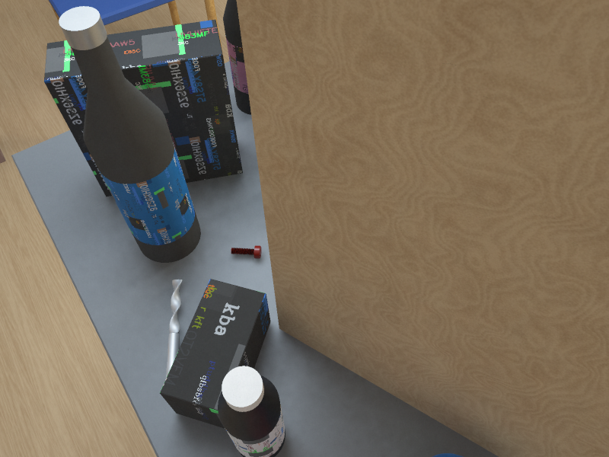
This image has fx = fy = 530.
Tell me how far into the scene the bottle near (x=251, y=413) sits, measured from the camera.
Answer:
It's roughly 15.6 inches from the lens.
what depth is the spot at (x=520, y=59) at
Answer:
The spot at (x=520, y=59) sits about 7.6 inches away.
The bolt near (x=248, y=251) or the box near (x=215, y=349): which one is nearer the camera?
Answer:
Looks like the box.
